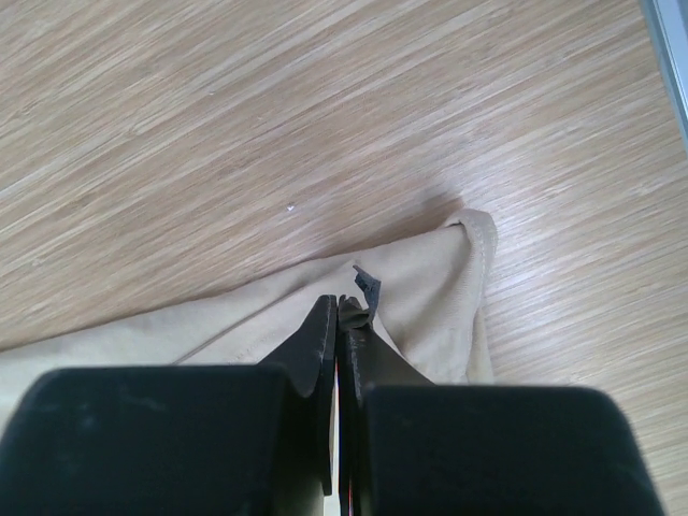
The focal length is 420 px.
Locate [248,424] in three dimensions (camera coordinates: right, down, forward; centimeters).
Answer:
(-0.7, 1.3, 3.2)

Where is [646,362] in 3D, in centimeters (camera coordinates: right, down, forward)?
(16.4, 5.7, 22.7)

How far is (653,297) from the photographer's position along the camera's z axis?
0.22 m

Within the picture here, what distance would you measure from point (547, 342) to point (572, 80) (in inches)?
5.24

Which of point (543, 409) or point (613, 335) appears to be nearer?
point (543, 409)

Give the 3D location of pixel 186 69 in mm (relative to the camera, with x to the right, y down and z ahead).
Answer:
(-78, -92, 205)

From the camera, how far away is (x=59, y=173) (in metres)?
0.22

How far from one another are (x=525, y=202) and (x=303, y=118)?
11.8cm

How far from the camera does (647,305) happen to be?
0.22 meters

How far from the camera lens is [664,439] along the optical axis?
0.779 ft

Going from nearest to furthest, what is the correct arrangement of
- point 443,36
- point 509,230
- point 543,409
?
point 543,409
point 443,36
point 509,230

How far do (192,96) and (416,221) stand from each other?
0.421 feet

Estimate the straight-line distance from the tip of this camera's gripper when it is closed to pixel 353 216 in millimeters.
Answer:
79

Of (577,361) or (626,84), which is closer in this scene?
(626,84)

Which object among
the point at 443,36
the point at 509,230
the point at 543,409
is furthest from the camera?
the point at 509,230

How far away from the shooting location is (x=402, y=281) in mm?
202

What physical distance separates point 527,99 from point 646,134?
2.35 inches

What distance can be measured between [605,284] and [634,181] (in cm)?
5.3

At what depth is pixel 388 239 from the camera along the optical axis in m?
0.22

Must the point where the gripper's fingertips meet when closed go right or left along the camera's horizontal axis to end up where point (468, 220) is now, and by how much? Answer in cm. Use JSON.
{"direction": "right", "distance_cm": 5.4}

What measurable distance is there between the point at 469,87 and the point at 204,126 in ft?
0.43

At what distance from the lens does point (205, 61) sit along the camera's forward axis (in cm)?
20.3

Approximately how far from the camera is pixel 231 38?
200 mm

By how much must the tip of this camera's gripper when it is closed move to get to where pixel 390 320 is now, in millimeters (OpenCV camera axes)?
(25, 14, 61)

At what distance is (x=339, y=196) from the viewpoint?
0.706 ft

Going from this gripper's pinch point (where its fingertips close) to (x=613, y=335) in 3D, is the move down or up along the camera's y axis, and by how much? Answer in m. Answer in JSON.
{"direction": "down", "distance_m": 0.024}

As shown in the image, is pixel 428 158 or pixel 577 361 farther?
pixel 577 361
